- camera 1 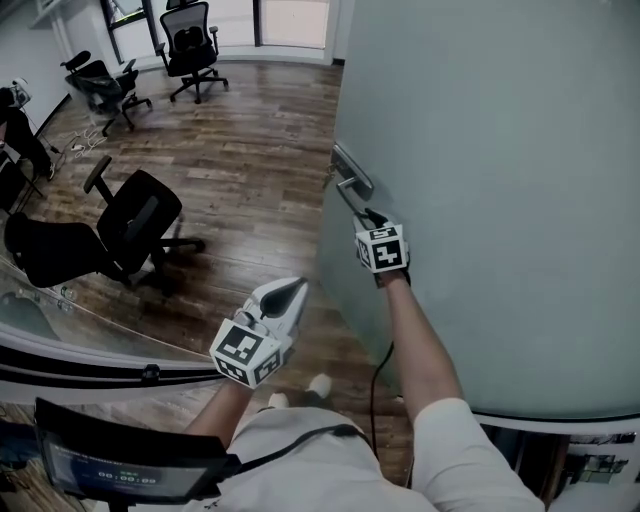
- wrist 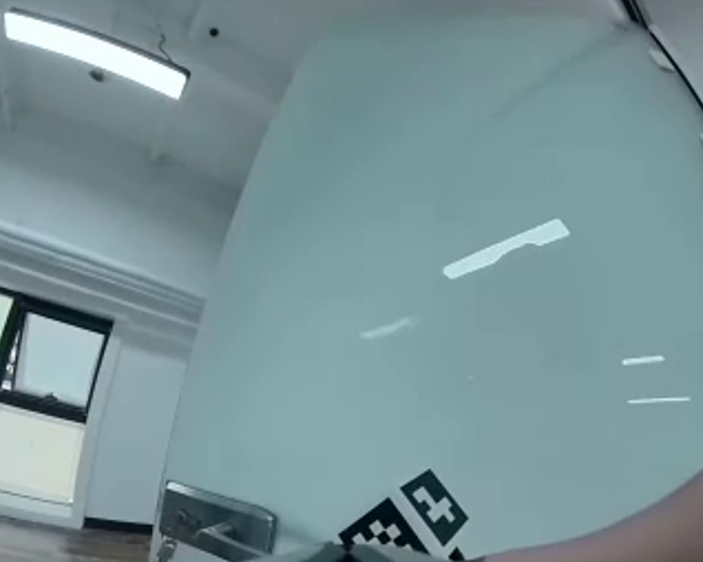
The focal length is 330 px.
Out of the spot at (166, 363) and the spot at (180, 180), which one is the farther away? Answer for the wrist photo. spot at (180, 180)
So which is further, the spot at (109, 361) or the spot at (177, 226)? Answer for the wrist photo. spot at (177, 226)
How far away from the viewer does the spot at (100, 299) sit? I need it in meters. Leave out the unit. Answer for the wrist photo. 2.25
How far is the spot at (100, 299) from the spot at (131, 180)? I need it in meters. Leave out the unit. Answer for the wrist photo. 1.04
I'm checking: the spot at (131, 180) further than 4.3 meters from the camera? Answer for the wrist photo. no
